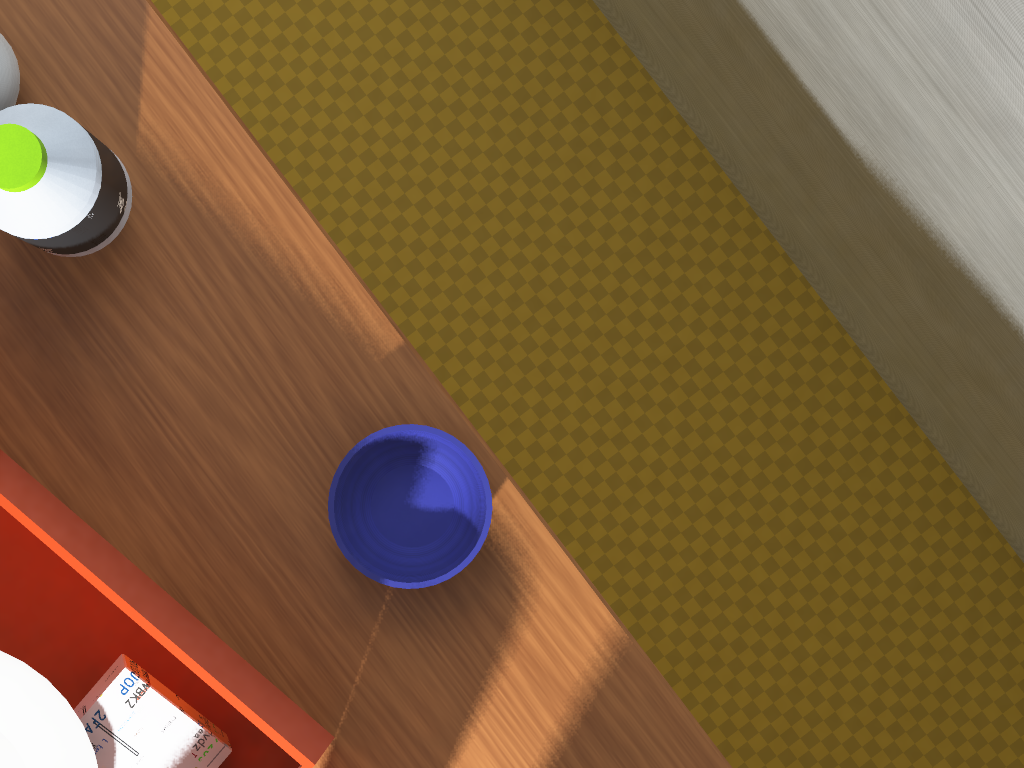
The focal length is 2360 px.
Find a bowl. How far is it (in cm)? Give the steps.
Pixel: (410, 506)
Edges: (410, 424), (410, 588)
Apparent size = 588 - 424 = 164 px
Real size ≈ 8.3 cm
Distance = focal length × real size / apparent size = 2360 × 8.3 / 164 = 119.4 cm
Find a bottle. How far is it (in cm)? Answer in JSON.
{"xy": [59, 183], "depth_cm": 110.8}
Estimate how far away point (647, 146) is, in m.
1.949
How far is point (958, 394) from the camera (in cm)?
169.8
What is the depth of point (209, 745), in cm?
118.9
